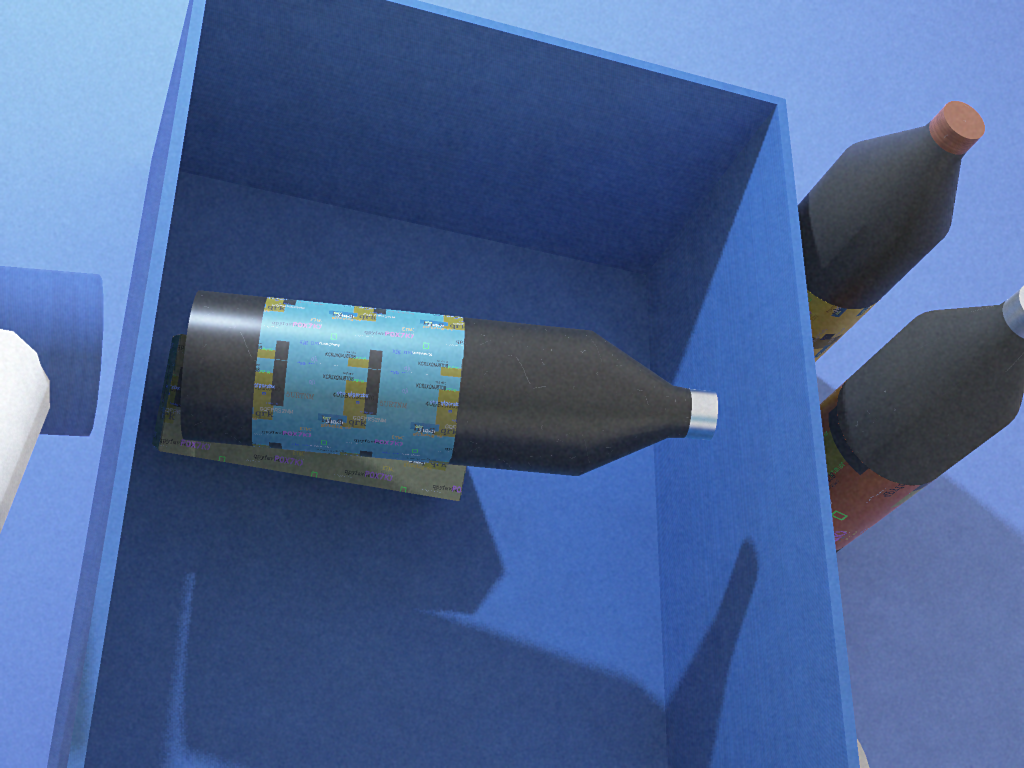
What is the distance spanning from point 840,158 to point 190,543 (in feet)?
1.625

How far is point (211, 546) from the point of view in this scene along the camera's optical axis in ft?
3.104

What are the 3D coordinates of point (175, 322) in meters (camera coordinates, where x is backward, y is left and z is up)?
(-1.016, 0.231, 0.042)

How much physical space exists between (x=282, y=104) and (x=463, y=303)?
20.2cm

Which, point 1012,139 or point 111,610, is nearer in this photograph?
point 111,610

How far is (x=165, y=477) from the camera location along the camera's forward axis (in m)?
0.958

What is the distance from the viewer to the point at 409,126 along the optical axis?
40.66 inches

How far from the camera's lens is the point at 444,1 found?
1.260 metres

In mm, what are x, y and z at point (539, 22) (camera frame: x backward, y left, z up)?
(-1288, -24, 315)

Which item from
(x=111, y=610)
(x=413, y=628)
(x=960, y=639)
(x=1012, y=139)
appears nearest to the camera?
(x=111, y=610)

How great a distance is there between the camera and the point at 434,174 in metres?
1.078

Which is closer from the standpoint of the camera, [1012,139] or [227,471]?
[227,471]

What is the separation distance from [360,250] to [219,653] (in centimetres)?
33.1

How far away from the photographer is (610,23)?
4.326 feet

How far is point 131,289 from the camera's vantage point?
3.194 ft

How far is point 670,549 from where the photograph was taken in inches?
41.02

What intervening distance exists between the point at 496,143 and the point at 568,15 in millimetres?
306
